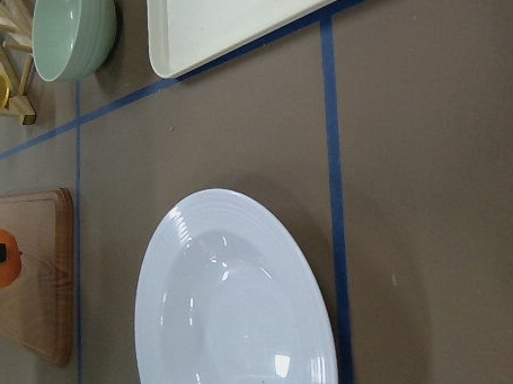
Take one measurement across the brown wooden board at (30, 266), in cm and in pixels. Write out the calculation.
Actual size ≈ 20.7 cm
Opposite edges: (30, 194), (30, 349)
Size in pixels = 349 - 194 = 155 px
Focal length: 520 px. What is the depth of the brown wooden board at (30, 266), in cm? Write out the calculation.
Depth = focal length × actual size / size in pixels = 520 × 20.7 / 155 = 69.4 cm
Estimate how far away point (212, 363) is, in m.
0.41
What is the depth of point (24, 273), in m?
0.72
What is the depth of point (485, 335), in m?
0.26
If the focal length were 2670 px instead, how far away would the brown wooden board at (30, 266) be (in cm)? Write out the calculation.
Depth = focal length × actual size / size in pixels = 2670 × 20.7 / 155 = 356.6 cm
